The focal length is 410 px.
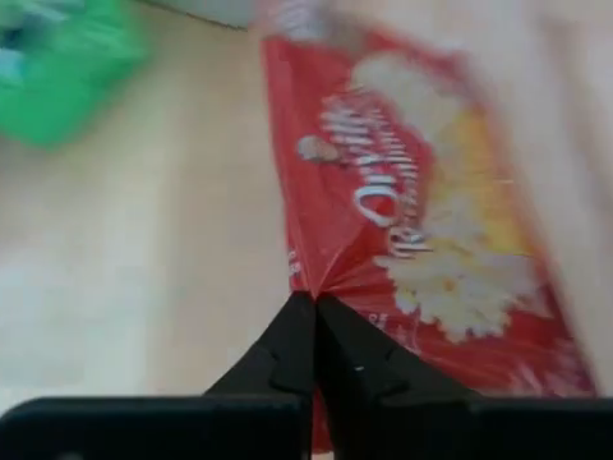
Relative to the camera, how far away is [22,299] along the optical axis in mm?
200

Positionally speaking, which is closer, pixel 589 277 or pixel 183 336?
pixel 589 277

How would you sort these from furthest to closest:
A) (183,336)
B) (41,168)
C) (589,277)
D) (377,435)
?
(41,168), (183,336), (589,277), (377,435)

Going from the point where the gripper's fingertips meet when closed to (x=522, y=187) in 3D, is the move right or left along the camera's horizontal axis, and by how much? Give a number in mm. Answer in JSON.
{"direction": "right", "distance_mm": 85}

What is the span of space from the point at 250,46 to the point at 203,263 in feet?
0.418

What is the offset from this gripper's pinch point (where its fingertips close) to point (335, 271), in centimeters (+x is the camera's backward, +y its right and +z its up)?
(-0.9, 0.7, 0.8)

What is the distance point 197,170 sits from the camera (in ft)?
0.682

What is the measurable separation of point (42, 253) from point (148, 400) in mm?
215

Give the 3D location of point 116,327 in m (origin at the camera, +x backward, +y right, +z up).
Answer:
(-0.185, -0.088, -0.045)

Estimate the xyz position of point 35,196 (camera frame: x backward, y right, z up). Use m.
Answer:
(-0.224, -0.156, 0.020)

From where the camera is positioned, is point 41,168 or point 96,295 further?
point 41,168

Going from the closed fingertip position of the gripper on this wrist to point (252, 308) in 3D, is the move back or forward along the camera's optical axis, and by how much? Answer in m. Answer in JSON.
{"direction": "forward", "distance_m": 0.066}

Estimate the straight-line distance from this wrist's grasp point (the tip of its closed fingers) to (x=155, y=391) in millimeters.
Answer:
101

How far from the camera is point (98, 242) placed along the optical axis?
0.669ft

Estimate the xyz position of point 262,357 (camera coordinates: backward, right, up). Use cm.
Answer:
(-6.9, -0.8, -2.1)

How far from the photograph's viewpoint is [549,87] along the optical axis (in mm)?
187

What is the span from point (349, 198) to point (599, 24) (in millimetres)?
152

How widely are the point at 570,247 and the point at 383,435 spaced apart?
139 mm

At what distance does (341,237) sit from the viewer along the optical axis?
127mm

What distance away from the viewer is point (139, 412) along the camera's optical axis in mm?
34

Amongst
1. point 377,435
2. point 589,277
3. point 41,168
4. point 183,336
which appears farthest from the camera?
point 41,168

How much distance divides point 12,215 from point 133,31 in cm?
13.5

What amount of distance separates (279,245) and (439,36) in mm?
130

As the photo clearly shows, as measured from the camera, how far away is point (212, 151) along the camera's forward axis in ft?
0.691

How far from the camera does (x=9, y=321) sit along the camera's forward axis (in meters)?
0.197

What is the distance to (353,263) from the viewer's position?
4.84 inches

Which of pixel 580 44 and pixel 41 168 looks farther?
pixel 41 168
